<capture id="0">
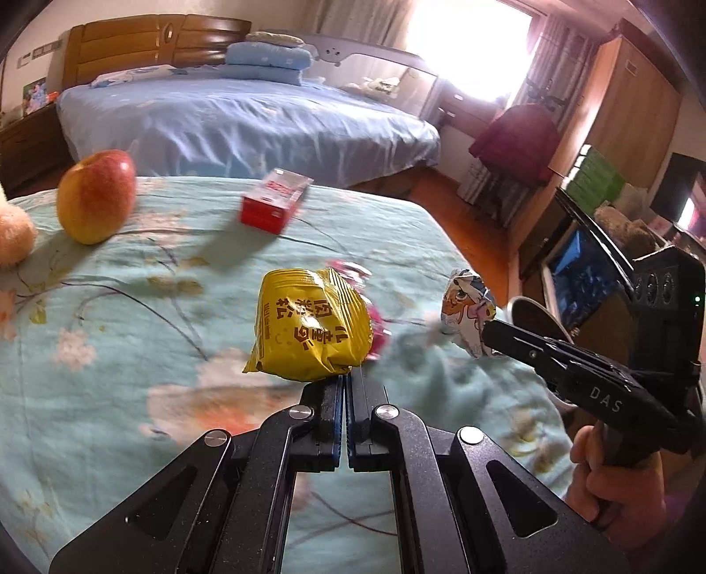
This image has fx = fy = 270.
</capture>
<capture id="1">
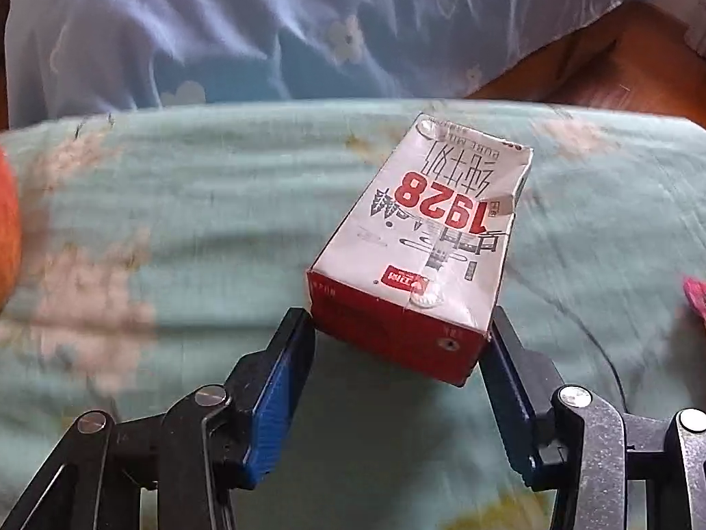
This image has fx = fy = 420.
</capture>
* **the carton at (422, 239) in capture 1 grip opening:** 5 cm
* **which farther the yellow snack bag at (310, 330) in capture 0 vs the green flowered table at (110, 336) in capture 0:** the green flowered table
